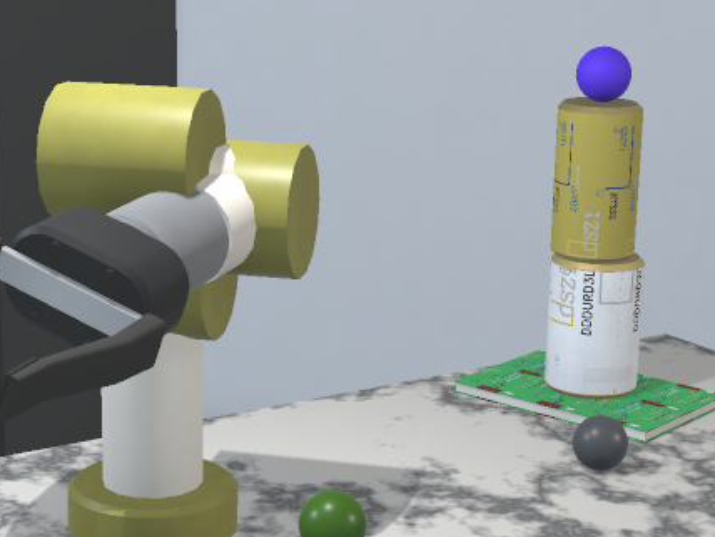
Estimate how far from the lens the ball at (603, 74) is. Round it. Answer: About 53 inches
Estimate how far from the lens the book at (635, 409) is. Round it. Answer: About 54 inches
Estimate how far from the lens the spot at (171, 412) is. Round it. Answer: About 42 inches
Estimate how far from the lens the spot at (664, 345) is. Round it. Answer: About 62 inches
